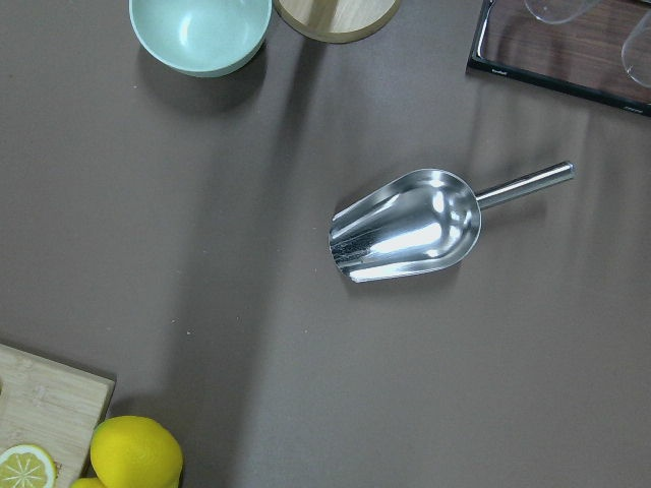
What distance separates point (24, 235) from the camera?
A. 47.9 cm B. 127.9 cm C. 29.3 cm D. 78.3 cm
A
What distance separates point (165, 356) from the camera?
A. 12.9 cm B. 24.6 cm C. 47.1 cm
C
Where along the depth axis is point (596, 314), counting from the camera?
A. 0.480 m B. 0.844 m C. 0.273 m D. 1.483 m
A
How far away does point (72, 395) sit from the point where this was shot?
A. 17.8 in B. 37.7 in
A
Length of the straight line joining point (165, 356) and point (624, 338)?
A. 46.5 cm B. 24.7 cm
A
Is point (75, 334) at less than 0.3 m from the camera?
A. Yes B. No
B
